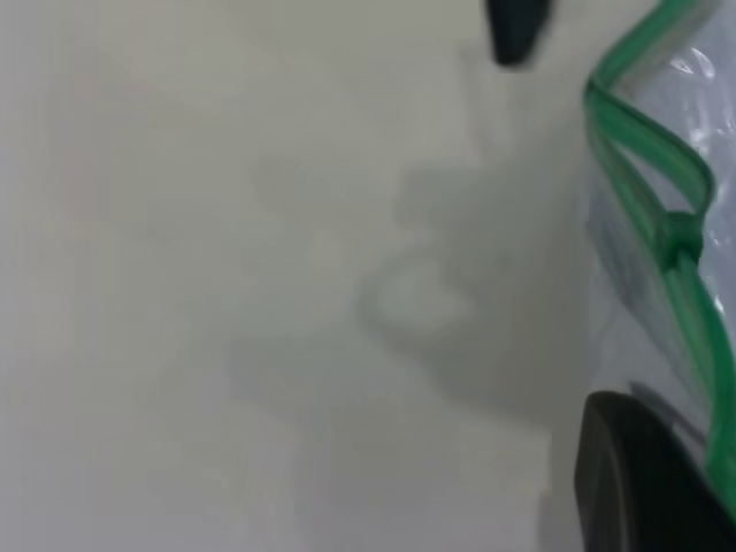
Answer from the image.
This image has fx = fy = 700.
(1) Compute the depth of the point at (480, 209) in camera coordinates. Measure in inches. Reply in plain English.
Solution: From the lens, the point at (480, 209) is about 9.7 inches away.
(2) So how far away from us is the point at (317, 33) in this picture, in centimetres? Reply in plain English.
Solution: The point at (317, 33) is at a depth of 29.4 centimetres.
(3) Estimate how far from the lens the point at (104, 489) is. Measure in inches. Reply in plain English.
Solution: The z-distance from the camera to the point at (104, 489) is 9.5 inches.
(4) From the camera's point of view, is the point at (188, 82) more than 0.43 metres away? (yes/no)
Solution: no
